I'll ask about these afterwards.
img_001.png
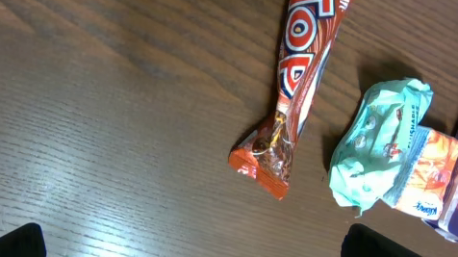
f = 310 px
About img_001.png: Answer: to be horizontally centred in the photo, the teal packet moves left.
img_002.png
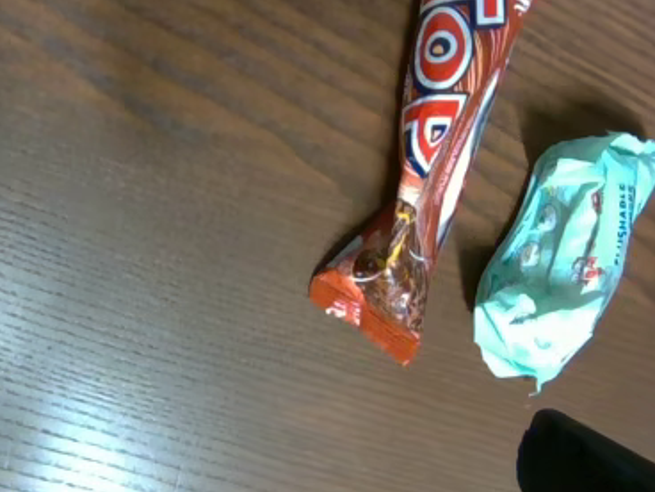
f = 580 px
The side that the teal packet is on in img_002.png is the right.
